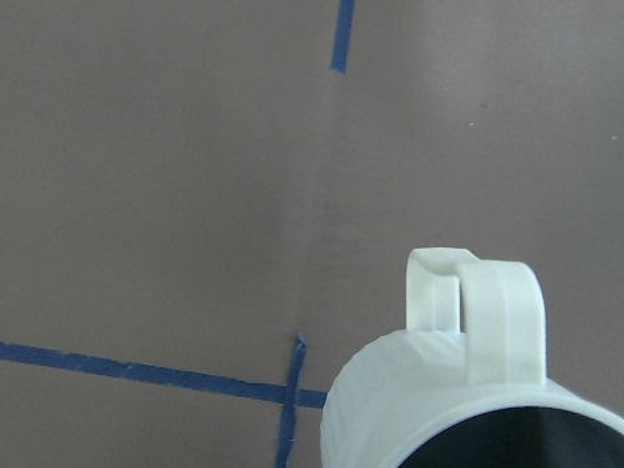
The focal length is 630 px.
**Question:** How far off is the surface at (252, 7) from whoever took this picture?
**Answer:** 400 millimeters

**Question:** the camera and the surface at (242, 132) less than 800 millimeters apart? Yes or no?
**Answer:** Yes

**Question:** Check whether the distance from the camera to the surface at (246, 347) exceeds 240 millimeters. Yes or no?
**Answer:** Yes

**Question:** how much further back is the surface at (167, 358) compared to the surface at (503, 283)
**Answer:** 204 millimeters

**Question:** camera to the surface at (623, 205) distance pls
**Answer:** 411 millimeters

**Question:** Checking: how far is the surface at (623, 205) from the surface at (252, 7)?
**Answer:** 274 millimeters

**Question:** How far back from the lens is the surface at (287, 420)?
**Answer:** 374 millimeters

